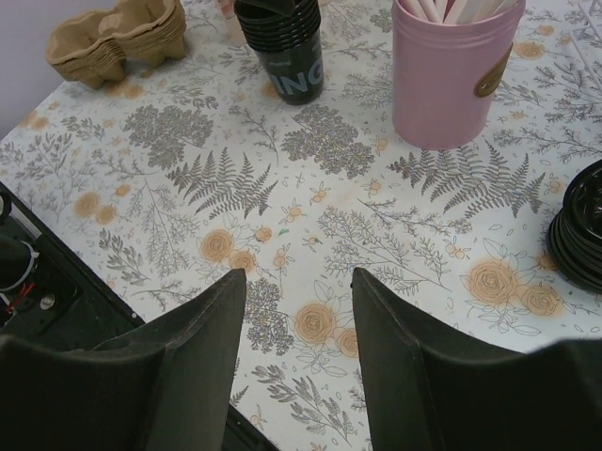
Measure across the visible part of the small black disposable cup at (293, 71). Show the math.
True span ≈ 6.3 cm
Opposite edges: (271, 79), (321, 63)
Apparent span = √((321 − 271)² + (79 − 63)²) = 52 px
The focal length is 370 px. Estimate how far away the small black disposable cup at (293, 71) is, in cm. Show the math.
Depth = focal length × true span ÷ apparent span = 370 × 6.3 ÷ 52 = 44.8 cm
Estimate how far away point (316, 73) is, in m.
0.445
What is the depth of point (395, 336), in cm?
8.3
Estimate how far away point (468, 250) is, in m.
0.360
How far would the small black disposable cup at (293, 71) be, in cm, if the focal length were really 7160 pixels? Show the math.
Depth = focal length × true span ÷ apparent span = 7160 × 6.3 ÷ 52 = 867.5 cm
